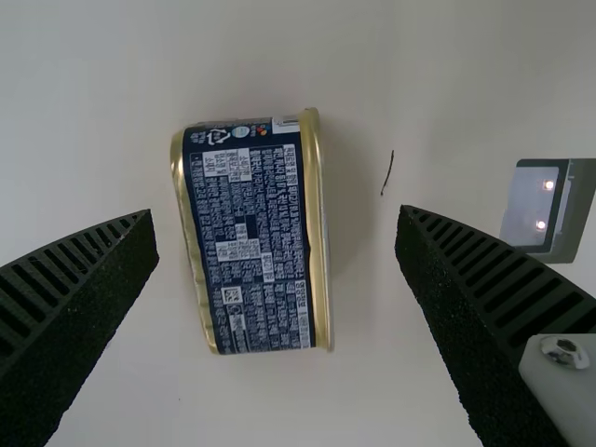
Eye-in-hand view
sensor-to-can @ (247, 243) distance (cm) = 12.7
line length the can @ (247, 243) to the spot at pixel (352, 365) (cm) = 12.6
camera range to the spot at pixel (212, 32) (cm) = 14.8
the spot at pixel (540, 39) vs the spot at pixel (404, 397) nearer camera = spot at pixel (540, 39)
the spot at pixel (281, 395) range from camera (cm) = 21.5
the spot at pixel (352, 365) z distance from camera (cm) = 21.4
